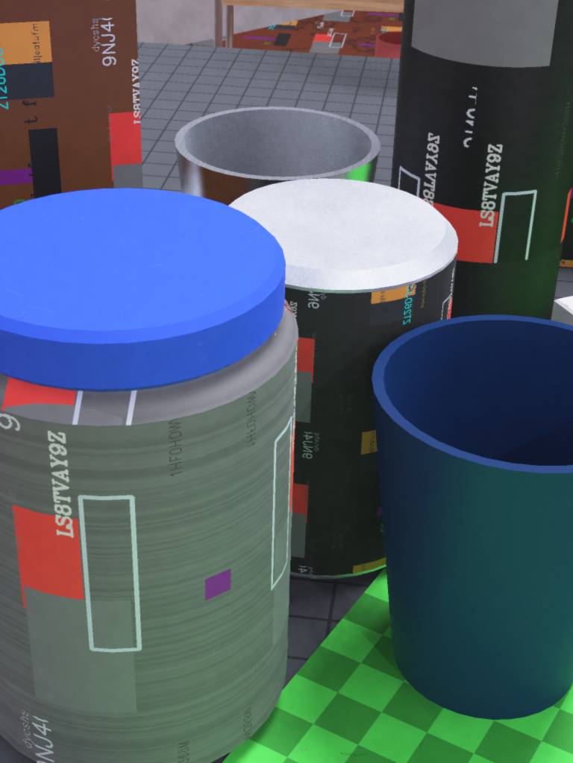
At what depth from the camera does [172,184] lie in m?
0.678

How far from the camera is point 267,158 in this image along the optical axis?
0.483m

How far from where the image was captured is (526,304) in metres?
0.528

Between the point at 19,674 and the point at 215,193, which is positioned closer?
the point at 19,674

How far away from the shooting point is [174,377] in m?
0.266

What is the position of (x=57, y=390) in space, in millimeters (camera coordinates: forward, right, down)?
(267, -49, 2)

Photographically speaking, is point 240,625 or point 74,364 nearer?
point 74,364

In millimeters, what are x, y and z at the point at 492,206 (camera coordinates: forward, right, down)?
(499, 82, -70)

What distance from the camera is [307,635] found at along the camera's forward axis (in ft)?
1.245

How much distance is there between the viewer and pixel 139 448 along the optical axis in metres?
0.269

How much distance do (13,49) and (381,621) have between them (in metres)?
0.199

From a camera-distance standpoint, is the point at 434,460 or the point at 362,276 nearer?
the point at 434,460

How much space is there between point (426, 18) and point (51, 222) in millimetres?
228

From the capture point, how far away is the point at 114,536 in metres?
0.280

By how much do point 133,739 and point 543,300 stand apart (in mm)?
294

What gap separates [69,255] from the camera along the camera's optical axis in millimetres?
288

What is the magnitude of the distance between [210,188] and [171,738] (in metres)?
0.191
